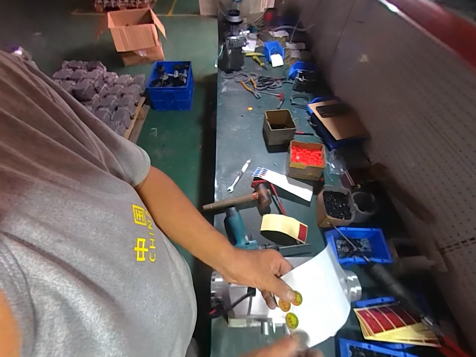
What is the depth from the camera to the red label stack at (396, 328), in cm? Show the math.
Edge pixels: (353, 309), (440, 346)
Actual size across the view ≈ 26.5 cm
Size in pixels = √((440 - 353)² + (346 - 309)²) = 95 px
Focal length ≈ 200 px
Distance = focal length × actual size / size in pixels = 200 × 26.5 / 95 = 55.8 cm
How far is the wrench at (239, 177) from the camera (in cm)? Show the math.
Edge pixels: (250, 159), (228, 192)
Actual size across the view ≈ 18.3 cm
Size in pixels = √((250 - 228)² + (192 - 159)²) = 40 px
Distance = focal length × actual size / size in pixels = 200 × 18.3 / 40 = 91.5 cm
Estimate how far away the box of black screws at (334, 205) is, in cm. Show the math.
Edge pixels: (328, 185), (328, 228)
Actual size across the view ≈ 16.6 cm
Size in pixels = 228 - 185 = 43 px
Distance = focal length × actual size / size in pixels = 200 × 16.6 / 43 = 77.2 cm
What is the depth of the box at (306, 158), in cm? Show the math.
Edge pixels: (305, 142), (305, 179)
Actual size across the view ≈ 16.8 cm
Size in pixels = 179 - 142 = 37 px
Distance = focal length × actual size / size in pixels = 200 × 16.8 / 37 = 90.8 cm
